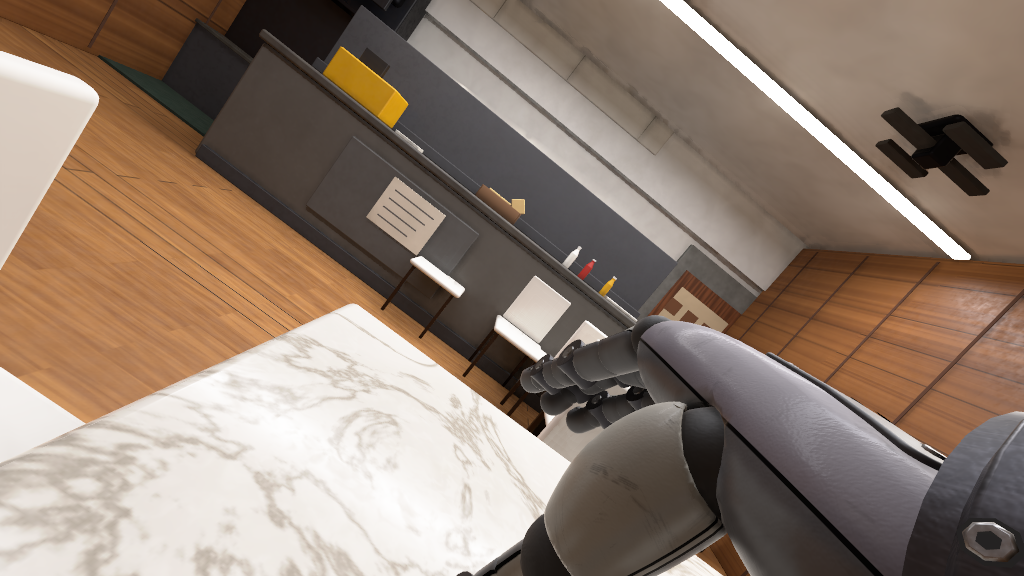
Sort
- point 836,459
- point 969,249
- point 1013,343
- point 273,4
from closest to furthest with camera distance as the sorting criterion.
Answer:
point 836,459
point 1013,343
point 969,249
point 273,4

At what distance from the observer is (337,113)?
318.2cm

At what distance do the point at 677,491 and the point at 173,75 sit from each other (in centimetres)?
598.9

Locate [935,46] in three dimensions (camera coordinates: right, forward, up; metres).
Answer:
(2.204, 2.120, 1.257)

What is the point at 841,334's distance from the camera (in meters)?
3.806

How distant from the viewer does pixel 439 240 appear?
328.8cm

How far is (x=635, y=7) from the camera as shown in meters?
3.456

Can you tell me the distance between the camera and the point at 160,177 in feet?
8.330

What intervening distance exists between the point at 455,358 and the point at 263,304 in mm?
1512

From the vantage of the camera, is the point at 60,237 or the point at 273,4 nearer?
the point at 60,237

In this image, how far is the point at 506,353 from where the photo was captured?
345.1cm

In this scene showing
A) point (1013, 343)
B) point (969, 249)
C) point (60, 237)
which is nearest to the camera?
point (60, 237)

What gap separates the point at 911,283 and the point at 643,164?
2786 mm

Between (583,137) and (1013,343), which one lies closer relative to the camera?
(1013,343)

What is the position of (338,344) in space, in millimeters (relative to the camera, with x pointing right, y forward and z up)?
(-313, 735, -102)

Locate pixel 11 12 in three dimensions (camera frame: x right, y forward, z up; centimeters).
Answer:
(-368.7, 300.1, 203.0)

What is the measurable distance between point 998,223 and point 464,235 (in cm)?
377.7

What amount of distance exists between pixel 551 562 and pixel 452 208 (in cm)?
331.0

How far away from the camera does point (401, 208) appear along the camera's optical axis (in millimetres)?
3239

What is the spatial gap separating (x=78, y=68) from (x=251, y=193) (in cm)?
157.6

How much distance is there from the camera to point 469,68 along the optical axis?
4.970m

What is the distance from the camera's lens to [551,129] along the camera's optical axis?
199.37 inches

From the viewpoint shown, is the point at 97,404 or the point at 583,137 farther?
the point at 583,137
